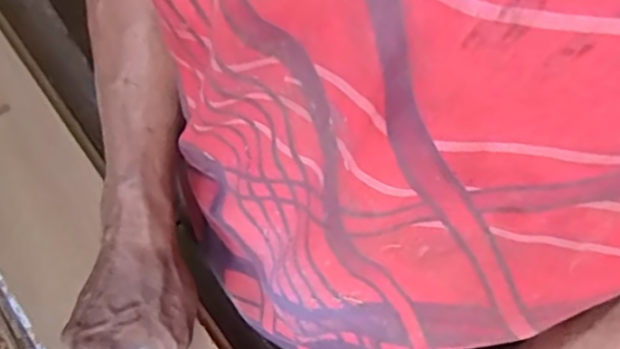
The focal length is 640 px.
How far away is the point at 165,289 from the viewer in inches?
15.64

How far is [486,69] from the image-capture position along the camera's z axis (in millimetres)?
205

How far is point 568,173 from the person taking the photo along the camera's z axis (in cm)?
23.8

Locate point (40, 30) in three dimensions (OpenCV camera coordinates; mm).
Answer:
(-279, -146, 678)

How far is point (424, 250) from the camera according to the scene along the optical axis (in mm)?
311

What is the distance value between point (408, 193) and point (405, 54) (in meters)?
0.064

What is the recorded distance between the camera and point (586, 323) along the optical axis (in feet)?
1.121

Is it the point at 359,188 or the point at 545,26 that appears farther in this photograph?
the point at 359,188

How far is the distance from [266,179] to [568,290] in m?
0.170

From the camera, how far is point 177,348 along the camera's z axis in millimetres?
399

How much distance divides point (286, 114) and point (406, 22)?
118 millimetres

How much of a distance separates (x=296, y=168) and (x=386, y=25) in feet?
0.412

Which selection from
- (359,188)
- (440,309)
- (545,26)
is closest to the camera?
(545,26)

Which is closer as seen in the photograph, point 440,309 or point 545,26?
point 545,26

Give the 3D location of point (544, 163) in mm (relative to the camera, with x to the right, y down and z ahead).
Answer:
(84, -3, 236)

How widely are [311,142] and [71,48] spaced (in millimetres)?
455

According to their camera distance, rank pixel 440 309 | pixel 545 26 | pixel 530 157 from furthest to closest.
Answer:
pixel 440 309, pixel 530 157, pixel 545 26

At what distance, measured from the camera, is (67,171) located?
0.582 metres

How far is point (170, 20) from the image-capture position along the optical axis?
13.06 inches

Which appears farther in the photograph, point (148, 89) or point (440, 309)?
point (148, 89)

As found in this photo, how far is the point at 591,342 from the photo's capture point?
33.3 centimetres

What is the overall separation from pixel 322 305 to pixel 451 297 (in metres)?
0.086

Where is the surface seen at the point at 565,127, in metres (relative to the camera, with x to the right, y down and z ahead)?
(0.083, -0.014, 0.217)
